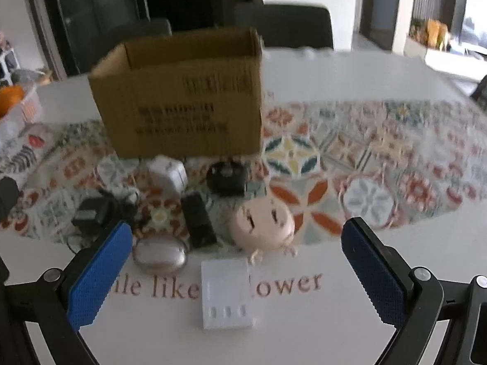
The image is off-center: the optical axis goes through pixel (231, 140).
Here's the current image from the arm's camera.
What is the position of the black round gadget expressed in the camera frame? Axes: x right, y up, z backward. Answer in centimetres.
(-0.9, -4.0, -31.7)
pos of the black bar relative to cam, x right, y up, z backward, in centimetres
(-4.1, -8.6, -26.5)
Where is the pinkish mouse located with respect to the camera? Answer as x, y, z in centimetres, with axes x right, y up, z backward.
(-7.8, -11.0, -23.8)
